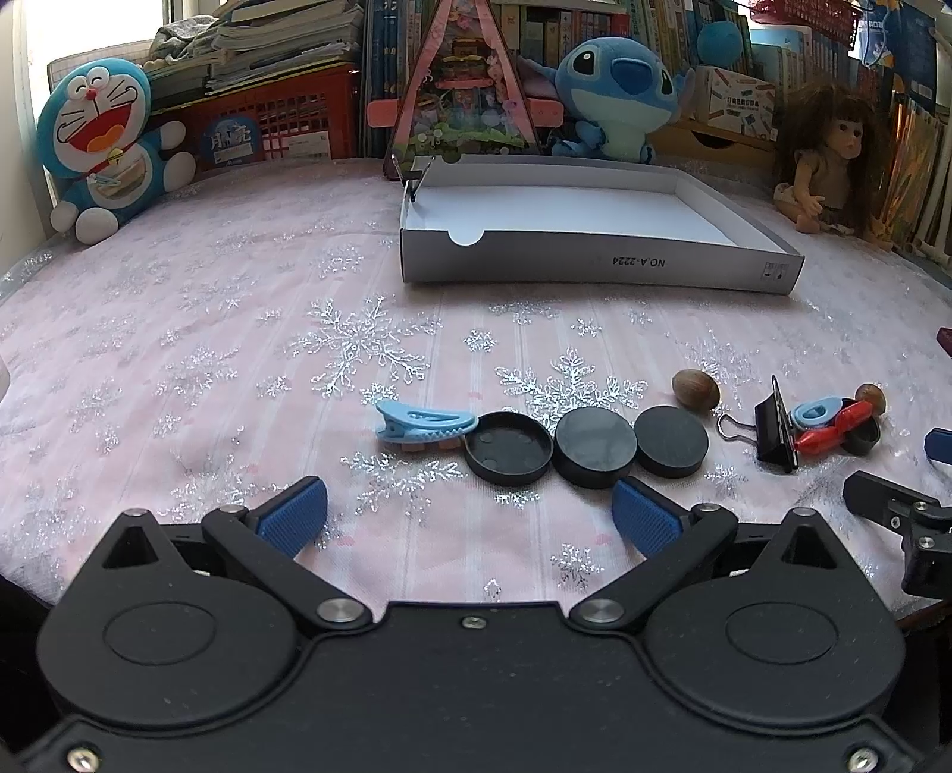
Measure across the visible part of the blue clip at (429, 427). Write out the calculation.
Physical span ~ 3.1 cm
Opposite edges: (385, 420), (467, 433)
Span in the image = sqrt((467 - 385)**2 + (433 - 420)**2) = 83 px
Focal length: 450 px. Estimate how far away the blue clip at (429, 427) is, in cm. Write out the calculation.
Distance = focal length * physical span / span in the image = 450 * 3.1 / 83 = 16.8 cm
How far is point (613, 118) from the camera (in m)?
0.425
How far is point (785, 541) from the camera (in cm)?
6.9
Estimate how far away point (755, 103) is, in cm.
46.9
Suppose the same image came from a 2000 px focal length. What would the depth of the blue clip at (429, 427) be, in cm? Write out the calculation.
Distance = focal length * physical span / span in the image = 2000 * 3.1 / 83 = 74.7 cm
